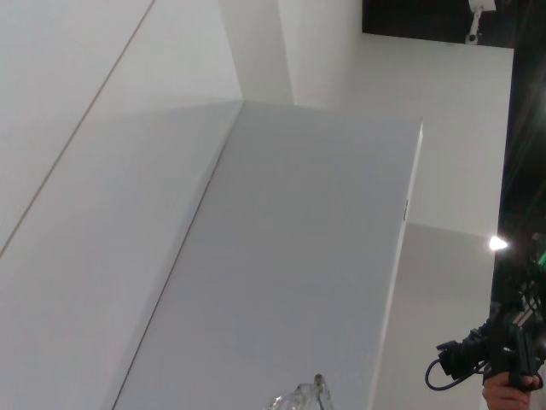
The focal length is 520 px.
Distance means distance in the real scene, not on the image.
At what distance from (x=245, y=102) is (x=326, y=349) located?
0.55m

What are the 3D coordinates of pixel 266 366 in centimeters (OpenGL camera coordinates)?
(-0.1, -25.9, -84.7)

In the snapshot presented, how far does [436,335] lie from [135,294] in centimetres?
123.0

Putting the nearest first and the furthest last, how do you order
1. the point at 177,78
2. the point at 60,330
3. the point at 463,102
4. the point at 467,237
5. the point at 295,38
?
the point at 60,330, the point at 177,78, the point at 295,38, the point at 467,237, the point at 463,102

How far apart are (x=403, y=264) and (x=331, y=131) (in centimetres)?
97.5

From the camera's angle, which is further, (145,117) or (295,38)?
(295,38)

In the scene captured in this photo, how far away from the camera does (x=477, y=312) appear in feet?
5.82

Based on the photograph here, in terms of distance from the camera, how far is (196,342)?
0.88 m

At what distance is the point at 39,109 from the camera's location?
1.855 ft

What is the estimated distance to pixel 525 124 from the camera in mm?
3544

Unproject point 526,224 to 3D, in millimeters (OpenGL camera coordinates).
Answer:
(2115, -137, -4282)

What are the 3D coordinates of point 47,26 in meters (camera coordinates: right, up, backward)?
(-0.232, 0.192, -0.555)

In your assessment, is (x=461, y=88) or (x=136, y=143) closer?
(x=136, y=143)

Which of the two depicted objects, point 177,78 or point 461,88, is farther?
point 461,88

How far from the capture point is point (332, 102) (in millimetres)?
2115

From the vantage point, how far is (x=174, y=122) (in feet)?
2.80

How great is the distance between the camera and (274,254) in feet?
3.09

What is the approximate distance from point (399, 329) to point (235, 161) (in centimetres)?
102.4

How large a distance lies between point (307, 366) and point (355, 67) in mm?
1830

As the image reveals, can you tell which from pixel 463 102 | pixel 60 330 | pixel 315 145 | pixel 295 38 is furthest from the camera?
pixel 463 102

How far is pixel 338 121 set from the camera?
42.18 inches

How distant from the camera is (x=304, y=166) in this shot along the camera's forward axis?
3.368 feet

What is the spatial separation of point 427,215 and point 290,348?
1.27m
